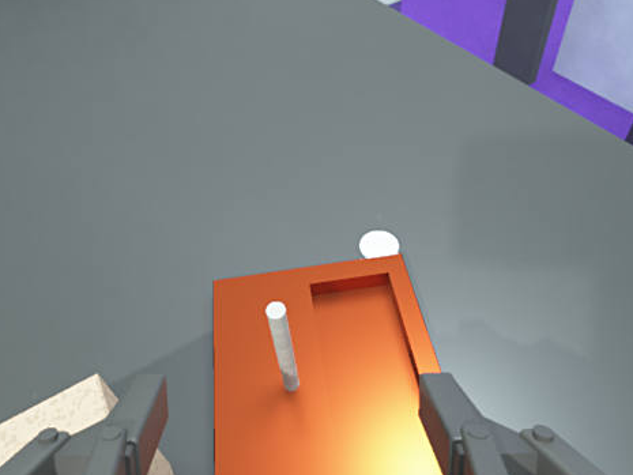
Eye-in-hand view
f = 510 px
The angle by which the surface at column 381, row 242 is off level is 0°.
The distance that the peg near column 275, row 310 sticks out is 6.1 centimetres.
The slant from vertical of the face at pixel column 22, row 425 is 90°.
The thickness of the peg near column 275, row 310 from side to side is 0.7 centimetres.
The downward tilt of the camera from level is 51°.
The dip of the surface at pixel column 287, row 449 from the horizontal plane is 0°.
